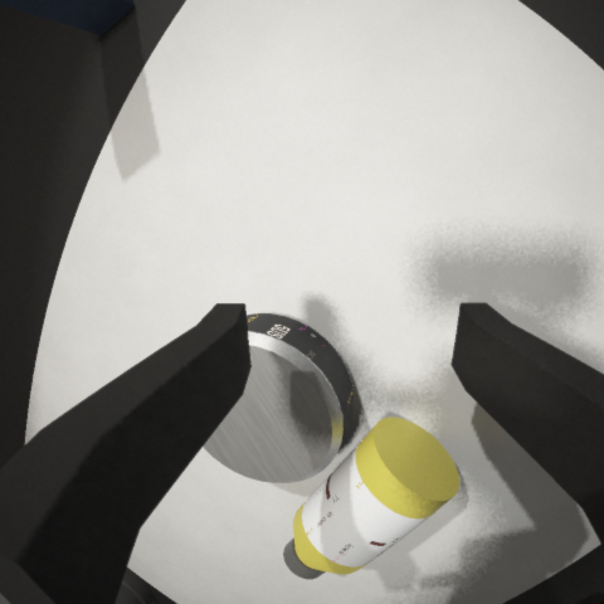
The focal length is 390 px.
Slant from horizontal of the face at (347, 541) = 8 deg
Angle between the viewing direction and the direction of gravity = 24 deg
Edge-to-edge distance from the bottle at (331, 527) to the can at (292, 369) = 0.6 centimeters
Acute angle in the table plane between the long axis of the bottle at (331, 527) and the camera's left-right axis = 60 deg
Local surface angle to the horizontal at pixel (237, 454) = 0 deg
